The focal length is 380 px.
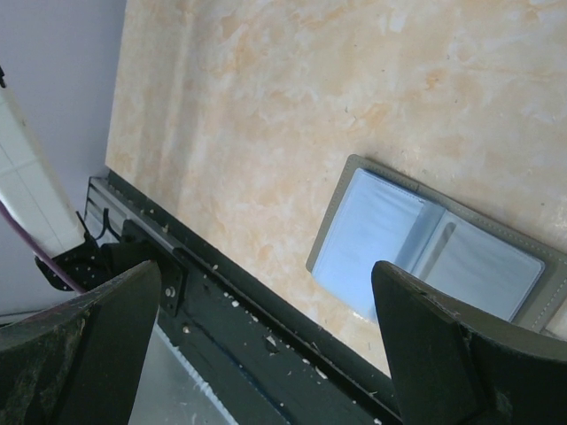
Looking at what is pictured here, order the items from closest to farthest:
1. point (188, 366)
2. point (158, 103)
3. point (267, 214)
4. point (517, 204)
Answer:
1. point (517, 204)
2. point (267, 214)
3. point (188, 366)
4. point (158, 103)

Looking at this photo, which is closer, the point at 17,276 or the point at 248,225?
the point at 248,225

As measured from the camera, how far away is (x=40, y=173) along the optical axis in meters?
0.368

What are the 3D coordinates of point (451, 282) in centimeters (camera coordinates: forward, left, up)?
(23.6, -10.3, -4.3)

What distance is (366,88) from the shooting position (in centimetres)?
29.6

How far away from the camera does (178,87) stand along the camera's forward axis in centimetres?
50.3

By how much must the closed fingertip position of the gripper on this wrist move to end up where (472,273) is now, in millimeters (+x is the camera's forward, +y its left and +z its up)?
(78, -118, -14)

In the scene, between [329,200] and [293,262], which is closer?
[329,200]

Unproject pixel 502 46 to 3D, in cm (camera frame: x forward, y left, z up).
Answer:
(22.8, -13.0, 9.8)

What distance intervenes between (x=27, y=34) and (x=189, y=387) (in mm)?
600

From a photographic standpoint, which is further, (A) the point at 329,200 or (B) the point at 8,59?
(B) the point at 8,59

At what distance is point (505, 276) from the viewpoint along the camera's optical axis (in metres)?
0.214

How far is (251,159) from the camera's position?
395 mm

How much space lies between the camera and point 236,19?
416 millimetres

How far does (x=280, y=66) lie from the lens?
14.36 inches

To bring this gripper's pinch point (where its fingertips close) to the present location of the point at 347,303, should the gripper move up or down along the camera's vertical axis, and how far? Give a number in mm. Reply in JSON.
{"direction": "down", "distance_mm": 46}

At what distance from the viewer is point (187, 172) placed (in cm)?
48.6

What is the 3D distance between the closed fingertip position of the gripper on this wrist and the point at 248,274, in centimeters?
26.2

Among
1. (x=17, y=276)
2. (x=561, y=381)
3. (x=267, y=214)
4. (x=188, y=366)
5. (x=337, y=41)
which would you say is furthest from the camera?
(x=17, y=276)

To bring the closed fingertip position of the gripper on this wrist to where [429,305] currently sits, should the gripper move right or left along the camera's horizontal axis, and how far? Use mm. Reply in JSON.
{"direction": "right", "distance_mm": 44}

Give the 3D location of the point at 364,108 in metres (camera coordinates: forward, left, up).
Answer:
(0.297, -0.062, 0.080)

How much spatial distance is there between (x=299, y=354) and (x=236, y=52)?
0.317 meters

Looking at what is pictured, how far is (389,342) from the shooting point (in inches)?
5.05

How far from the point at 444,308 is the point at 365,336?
21.1cm

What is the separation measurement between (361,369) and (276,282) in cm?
10.9

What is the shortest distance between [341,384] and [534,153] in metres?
0.219

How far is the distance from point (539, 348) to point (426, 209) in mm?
186
